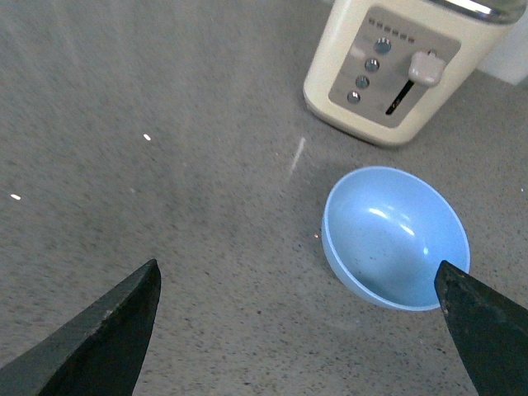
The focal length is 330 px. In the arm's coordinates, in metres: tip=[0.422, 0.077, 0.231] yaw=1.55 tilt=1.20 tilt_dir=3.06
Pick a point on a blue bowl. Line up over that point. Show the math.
Blue bowl: pixel (389, 233)
Spot straight below the gripper: (226, 383)
Error right in the image ≈ 0.156 m
Error up in the image ≈ 0.142 m
Image right, in the arm's axes = (cos(yaw), sin(yaw)) = (cos(1.55), sin(1.55)) = (0.021, 1.000)
Image up, in the arm's axes = (-sin(yaw), cos(yaw)) = (-1.000, 0.021)
Move = error right * image right + error up * image up = 0.156 * (0.021, 1.000) + 0.142 * (-1.000, 0.021) = (-0.139, 0.159) m
New position = tip + move = (0.422, 0.077) + (-0.139, 0.159) = (0.283, 0.236) m
Distance to move = sqrt((-0.139)^2 + 0.159^2) = 0.211 m
Lined up before moving (within 0.02 m)? 0.211 >= 0.02, so no
